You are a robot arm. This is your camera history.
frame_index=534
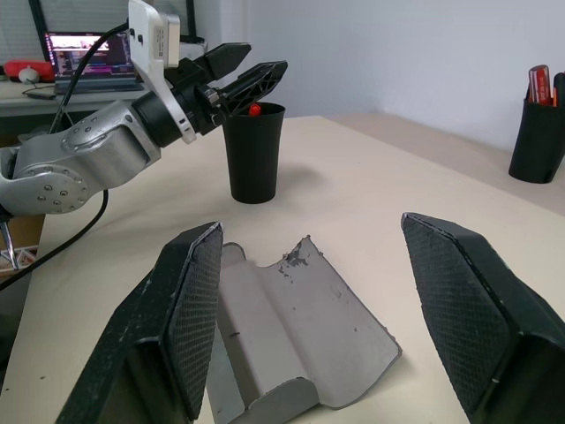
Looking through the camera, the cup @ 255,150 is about 0.404 m away.
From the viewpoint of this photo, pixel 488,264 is 0.068 m away.
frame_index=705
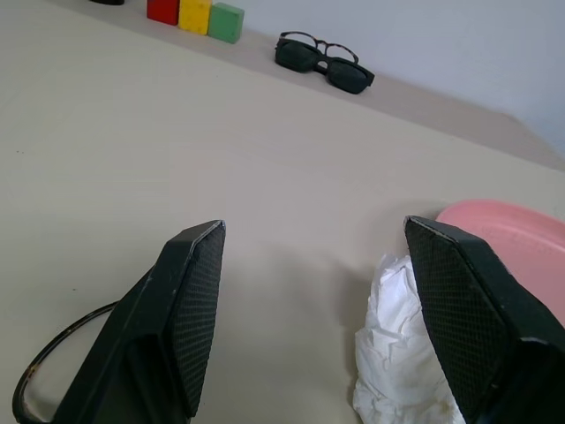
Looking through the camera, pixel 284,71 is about 0.464 m away.
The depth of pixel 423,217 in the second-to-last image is 0.094 m.
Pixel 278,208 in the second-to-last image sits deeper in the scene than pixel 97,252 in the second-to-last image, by 0.091 m.
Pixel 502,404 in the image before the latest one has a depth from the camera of 0.062 m.
